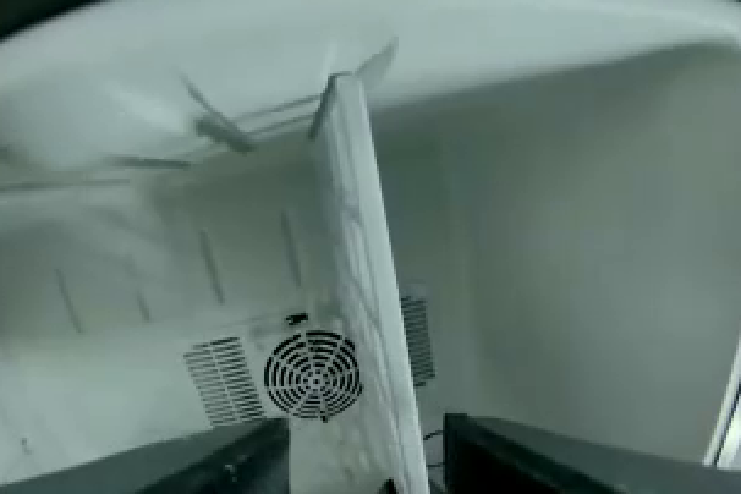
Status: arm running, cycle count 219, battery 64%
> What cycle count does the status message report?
The reported cycle count is 219.
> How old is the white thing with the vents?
Can't tell from the photo.
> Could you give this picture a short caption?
Inside an empty, vented white compartment
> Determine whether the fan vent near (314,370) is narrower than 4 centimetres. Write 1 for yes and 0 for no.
0
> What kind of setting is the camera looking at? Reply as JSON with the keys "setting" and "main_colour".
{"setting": "inside of a pale compartment with a divider", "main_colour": "white"}
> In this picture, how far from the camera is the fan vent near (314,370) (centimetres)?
Looks like 28.3 centimetres.
